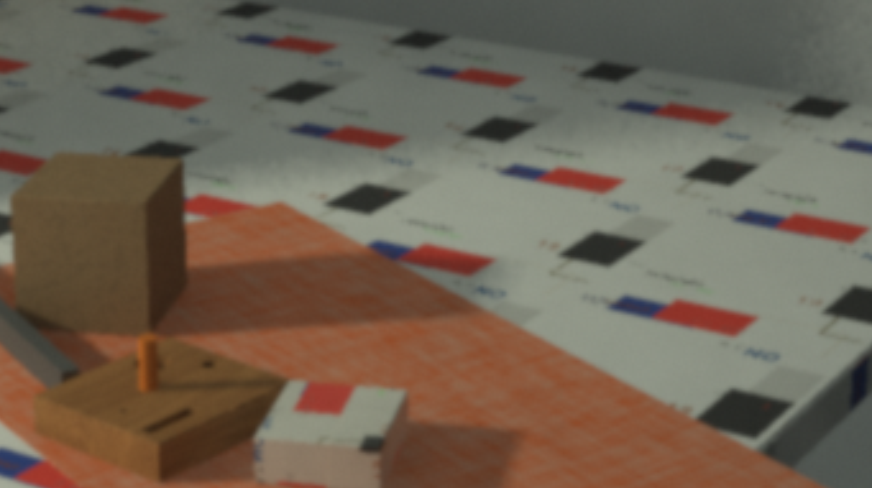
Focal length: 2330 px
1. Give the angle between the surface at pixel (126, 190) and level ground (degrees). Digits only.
1
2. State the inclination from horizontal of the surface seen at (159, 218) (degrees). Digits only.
90
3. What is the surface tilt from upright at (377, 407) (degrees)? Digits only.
90
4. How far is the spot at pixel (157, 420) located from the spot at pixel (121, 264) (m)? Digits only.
0.153
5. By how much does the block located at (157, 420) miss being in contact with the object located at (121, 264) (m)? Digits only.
0.048
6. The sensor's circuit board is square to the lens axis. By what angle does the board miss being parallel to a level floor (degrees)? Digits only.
69
